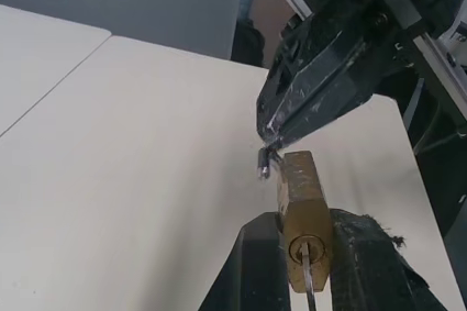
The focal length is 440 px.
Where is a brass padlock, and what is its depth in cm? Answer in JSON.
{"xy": [301, 220], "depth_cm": 9.3}
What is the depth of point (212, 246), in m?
0.32
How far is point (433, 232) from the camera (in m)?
0.38
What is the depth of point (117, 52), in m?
0.53
